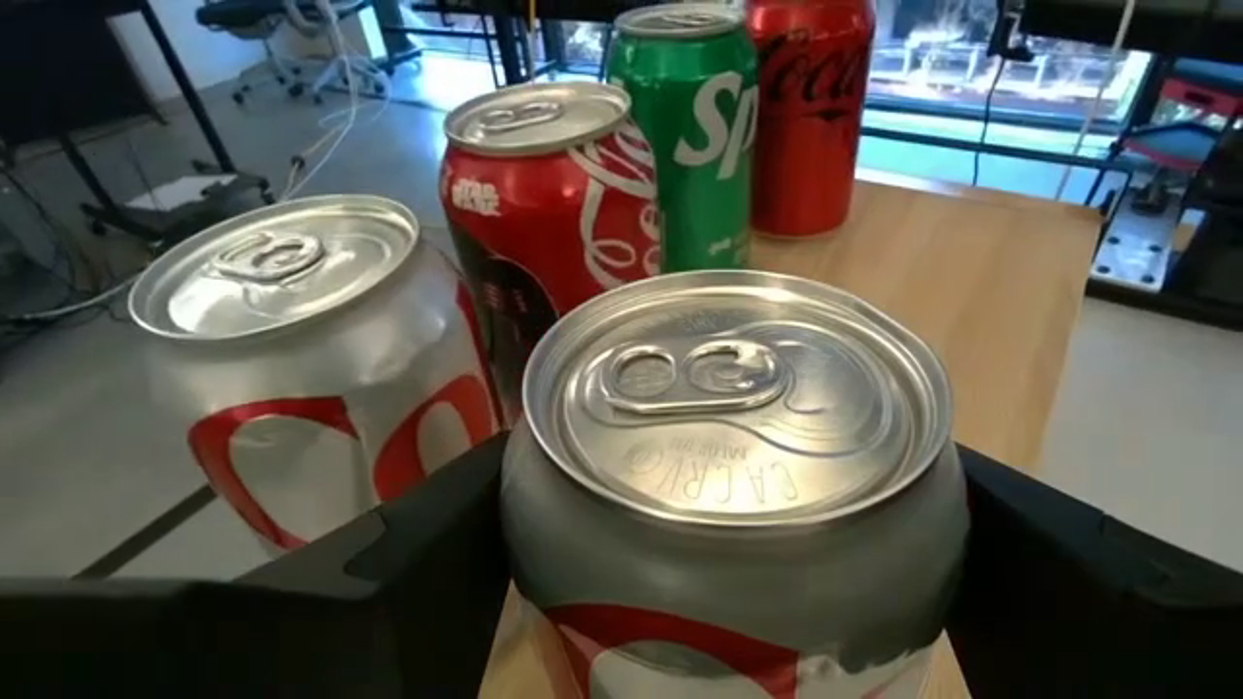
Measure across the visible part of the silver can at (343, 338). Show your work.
True size ~ 5.6 cm
Endpoints: (184, 427), (457, 275)
Apparent size = sqrt((457 - 184)**2 + (427 - 275)**2) = 312 px
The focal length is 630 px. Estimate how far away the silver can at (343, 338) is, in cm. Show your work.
Distance from the camera = focal length * true size / apparent size = 630 * 5.6 / 312 = 11.3 cm
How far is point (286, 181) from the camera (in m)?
3.053
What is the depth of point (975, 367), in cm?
25.6
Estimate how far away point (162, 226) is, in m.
2.486
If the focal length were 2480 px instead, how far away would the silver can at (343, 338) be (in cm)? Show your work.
Distance from the camera = focal length * true size / apparent size = 2480 * 5.6 / 312 = 44.5 cm
